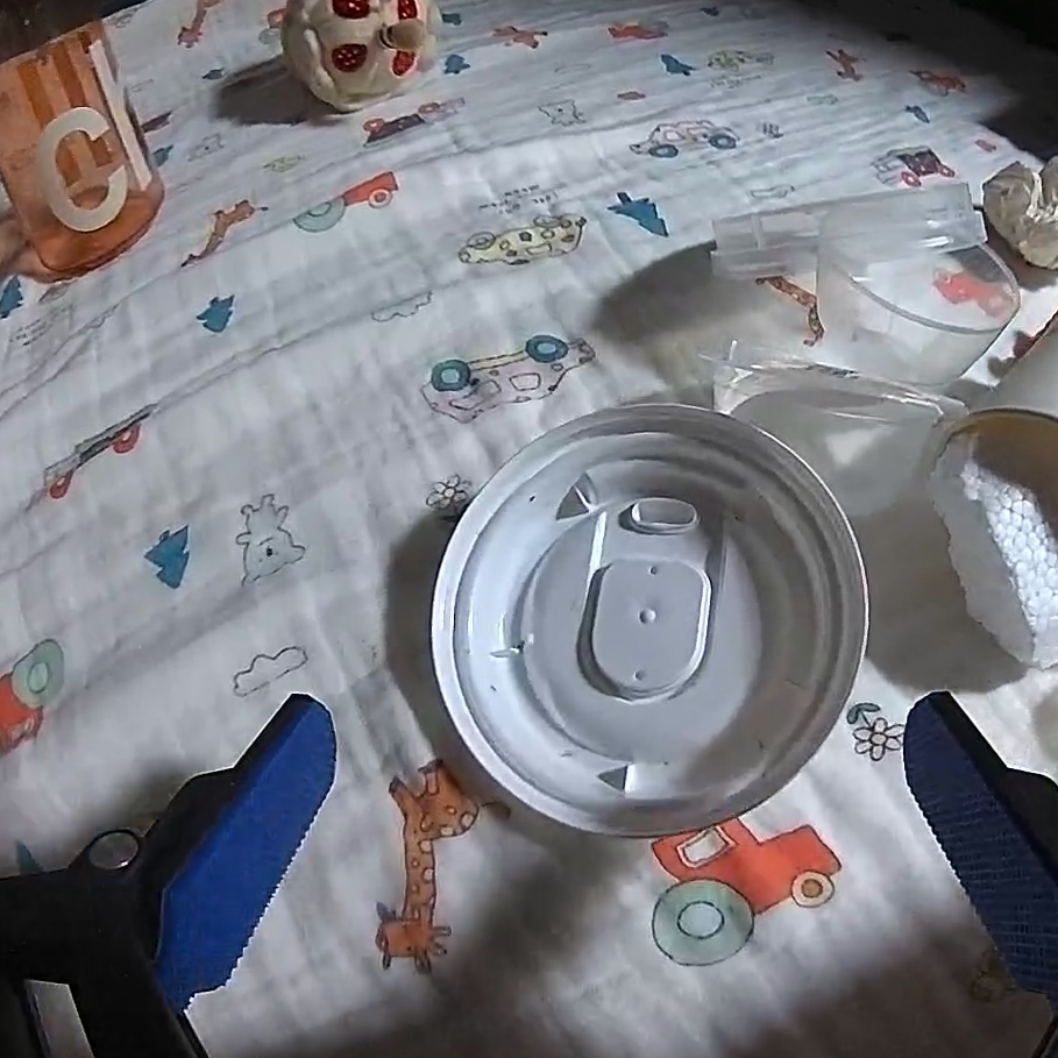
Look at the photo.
Is the round lid @ (651, 599)'s width under 7 cm? Return a boolean. -> False
Distance from camera: which is greater, the round lid @ (651, 599) or the orange bottle? -> The orange bottle, it's more distant.
